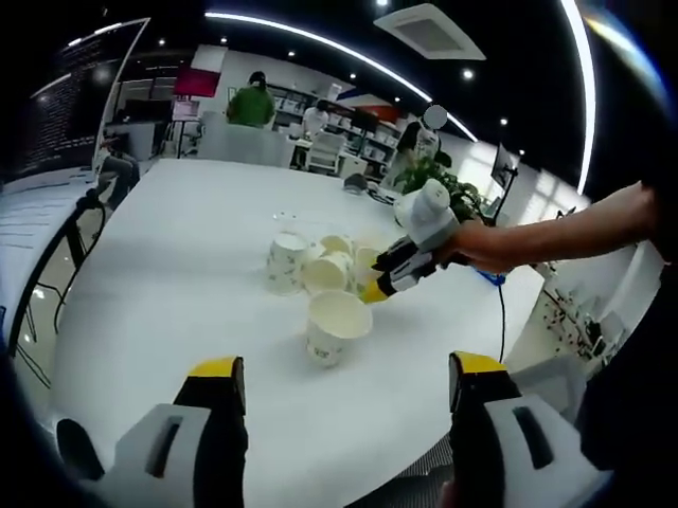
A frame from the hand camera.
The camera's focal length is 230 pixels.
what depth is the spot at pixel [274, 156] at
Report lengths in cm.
It's about 103.5cm away.

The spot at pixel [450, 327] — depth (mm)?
Estimated at 423mm.

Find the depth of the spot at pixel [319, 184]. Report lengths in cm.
It's roughly 101.7cm from the lens.

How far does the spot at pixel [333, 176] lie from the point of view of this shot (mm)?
2985mm from the camera.

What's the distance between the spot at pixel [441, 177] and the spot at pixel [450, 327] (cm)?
My estimate is 61.9cm.

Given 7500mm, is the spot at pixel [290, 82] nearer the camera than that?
yep

